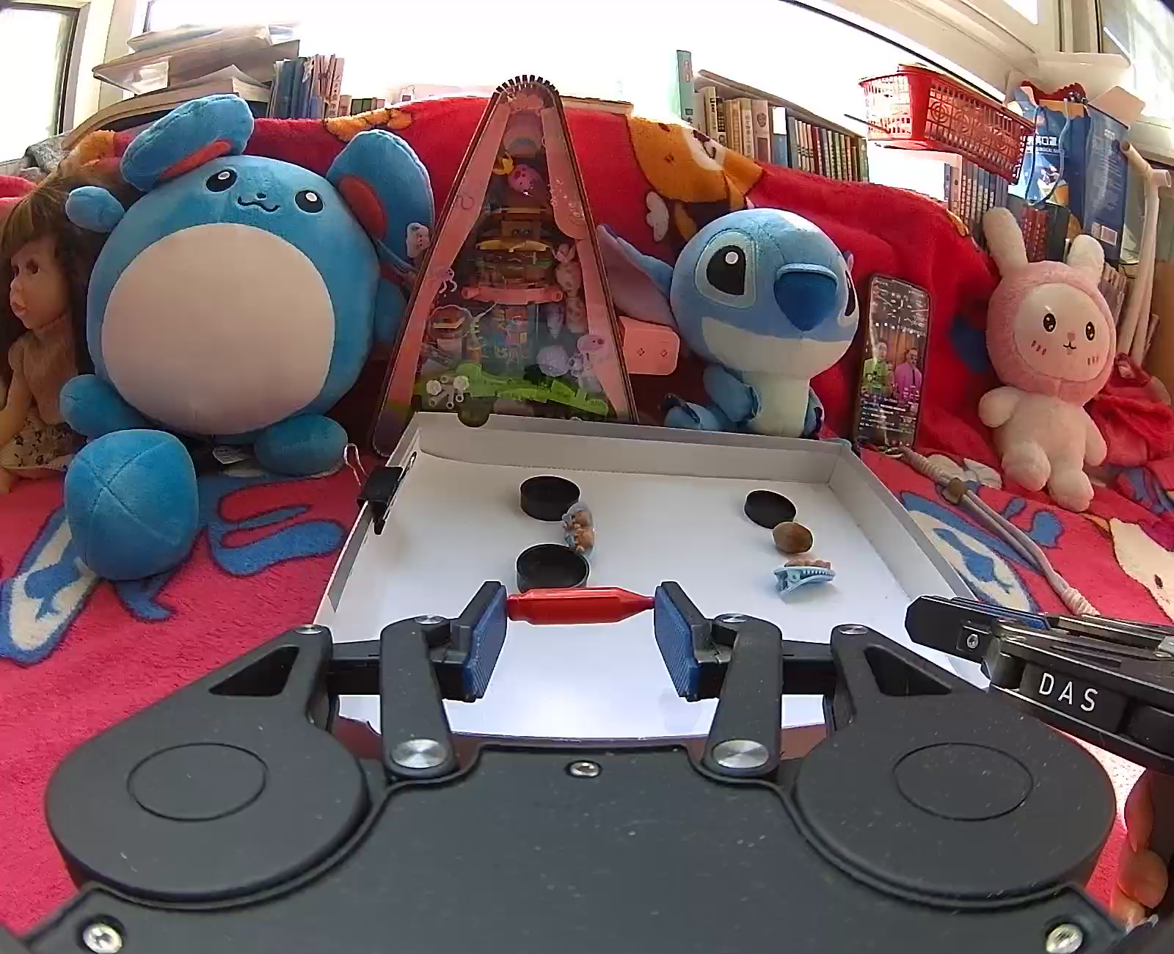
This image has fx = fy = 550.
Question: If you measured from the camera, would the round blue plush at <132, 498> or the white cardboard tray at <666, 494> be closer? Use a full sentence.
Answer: Looking at the round blue plush at <132, 498> and the white cardboard tray at <666, 494>, what sits nearer the lens is the round blue plush.

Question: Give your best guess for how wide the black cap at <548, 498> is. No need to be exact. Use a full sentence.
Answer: The real width of the black cap at <548, 498> is roughly 3 cm.

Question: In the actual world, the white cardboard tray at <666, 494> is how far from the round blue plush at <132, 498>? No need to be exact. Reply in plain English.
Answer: Straight-line distance, the white cardboard tray at <666, 494> to the round blue plush at <132, 498>: 30 cm.

